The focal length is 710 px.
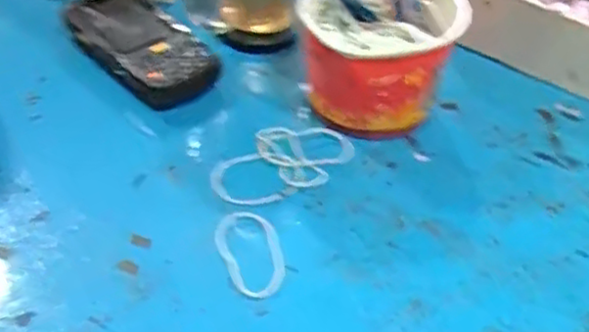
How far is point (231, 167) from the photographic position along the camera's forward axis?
1.649ft

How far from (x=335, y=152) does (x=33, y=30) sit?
293 millimetres

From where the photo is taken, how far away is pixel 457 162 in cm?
52.5

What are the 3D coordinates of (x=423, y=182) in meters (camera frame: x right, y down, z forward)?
(0.091, 0.012, 0.505)

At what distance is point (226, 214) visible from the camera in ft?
1.525

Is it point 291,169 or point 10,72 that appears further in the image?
point 10,72

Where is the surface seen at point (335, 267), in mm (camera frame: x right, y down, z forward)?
(25, 63, 441)

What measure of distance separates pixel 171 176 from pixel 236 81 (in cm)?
13.9

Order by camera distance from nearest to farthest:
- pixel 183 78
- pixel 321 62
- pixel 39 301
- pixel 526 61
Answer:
pixel 39 301 → pixel 321 62 → pixel 183 78 → pixel 526 61

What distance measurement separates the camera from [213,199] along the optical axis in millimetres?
475

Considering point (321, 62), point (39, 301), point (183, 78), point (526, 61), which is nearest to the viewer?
point (39, 301)

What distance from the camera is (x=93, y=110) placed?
1.751 feet

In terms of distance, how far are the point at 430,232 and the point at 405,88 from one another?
103 mm

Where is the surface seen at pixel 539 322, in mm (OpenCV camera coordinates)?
(144, 92, 422)

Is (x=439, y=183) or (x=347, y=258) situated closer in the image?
(x=347, y=258)

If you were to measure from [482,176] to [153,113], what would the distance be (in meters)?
0.245

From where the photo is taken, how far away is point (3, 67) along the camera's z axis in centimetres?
57.3

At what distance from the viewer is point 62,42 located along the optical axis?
602 mm

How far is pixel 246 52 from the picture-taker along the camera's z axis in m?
0.609

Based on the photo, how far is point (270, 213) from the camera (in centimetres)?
47.2

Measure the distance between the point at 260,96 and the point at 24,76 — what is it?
189 mm

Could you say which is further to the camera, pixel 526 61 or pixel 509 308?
pixel 526 61

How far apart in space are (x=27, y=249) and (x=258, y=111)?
0.720ft
